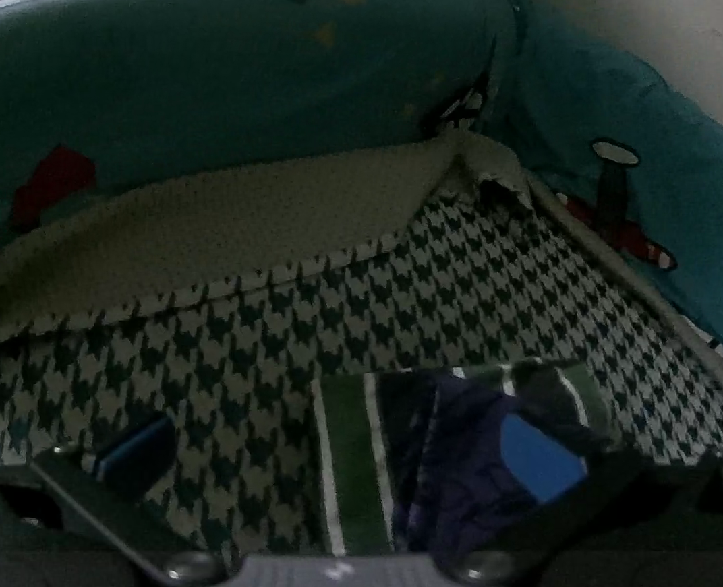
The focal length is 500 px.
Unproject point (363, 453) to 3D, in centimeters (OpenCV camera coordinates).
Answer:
(0.1, 7.7, 23.3)

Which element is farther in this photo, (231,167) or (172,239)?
(231,167)

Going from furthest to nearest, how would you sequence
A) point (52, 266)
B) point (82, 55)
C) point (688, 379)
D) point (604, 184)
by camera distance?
point (604, 184), point (688, 379), point (52, 266), point (82, 55)

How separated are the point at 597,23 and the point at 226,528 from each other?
595mm

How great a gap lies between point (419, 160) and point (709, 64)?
1.152ft

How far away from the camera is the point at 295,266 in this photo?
0.321 metres

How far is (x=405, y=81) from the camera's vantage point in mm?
397

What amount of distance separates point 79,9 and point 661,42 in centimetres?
54.4

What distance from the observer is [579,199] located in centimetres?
46.8

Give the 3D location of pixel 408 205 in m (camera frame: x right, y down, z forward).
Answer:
(0.036, -0.068, 0.385)

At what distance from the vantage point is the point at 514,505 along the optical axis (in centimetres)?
22.3

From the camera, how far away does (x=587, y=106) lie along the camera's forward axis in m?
0.440

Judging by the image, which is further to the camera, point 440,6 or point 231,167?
point 440,6

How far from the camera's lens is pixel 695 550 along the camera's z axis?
0.055 meters

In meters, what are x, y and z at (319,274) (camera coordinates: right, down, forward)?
(-0.027, -0.012, 0.326)

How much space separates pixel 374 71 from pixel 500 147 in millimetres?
174

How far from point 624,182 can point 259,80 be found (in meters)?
0.351

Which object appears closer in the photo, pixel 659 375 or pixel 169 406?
pixel 169 406

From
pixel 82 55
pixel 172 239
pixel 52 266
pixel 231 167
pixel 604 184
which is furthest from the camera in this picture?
pixel 604 184

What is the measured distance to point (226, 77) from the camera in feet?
0.915

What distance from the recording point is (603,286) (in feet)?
1.371

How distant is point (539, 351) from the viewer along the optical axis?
0.344 metres

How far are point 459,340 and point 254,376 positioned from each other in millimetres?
138
